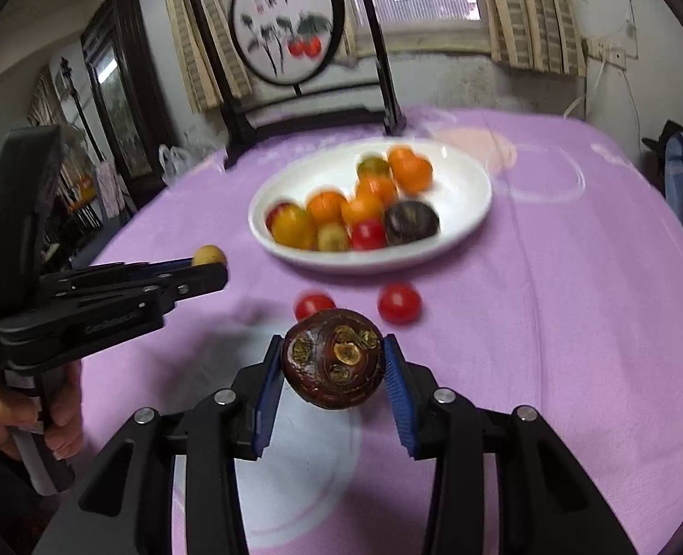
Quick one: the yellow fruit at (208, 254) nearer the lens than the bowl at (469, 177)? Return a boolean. true
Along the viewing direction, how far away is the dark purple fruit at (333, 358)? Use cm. around 10.2 cm
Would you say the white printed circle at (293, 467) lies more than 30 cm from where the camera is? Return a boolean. false
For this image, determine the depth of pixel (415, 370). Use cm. around 9.3 cm
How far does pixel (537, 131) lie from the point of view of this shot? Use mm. around 344 mm
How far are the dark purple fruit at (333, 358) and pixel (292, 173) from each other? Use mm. around 306 mm
